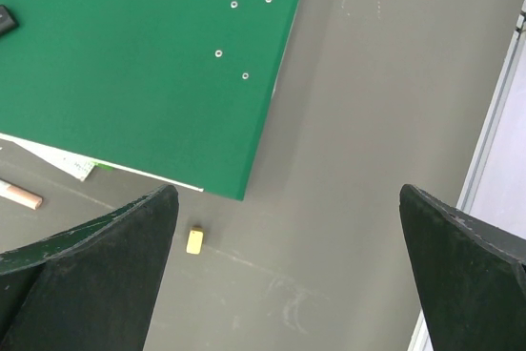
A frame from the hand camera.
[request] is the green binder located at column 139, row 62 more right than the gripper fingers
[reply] nope
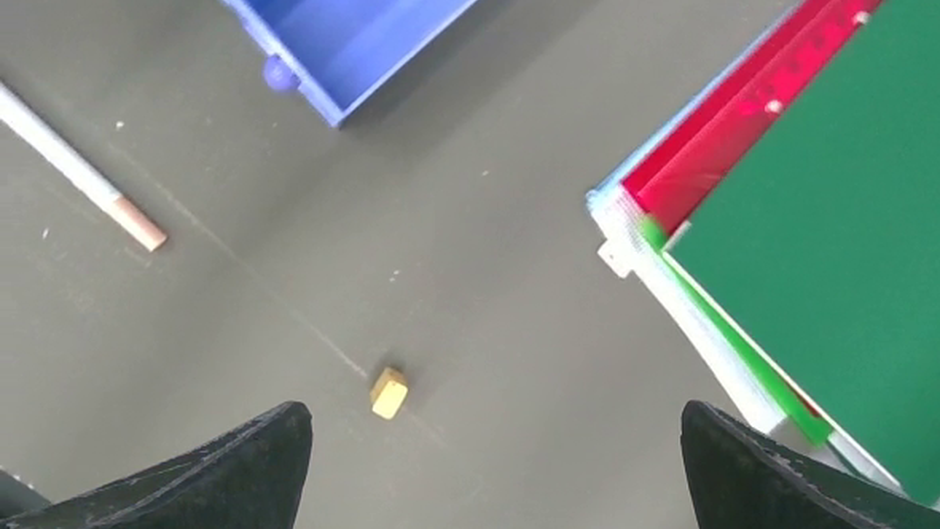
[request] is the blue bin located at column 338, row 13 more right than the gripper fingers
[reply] nope
